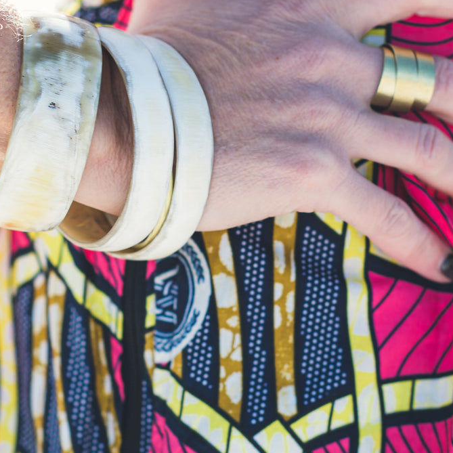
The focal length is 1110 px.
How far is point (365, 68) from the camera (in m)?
0.332
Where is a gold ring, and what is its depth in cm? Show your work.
Pixel: (404, 80)
Endpoints: (393, 113), (415, 51)
Size in pixels = sqrt((415 - 393)**2 + (113 - 51)**2) = 66 px
Real size ~ 2.0 cm
Depth = focal length * real size / size in pixels = 1110 * 2.0 / 66 = 33.6 cm
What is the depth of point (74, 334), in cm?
37.6
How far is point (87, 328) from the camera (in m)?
0.371
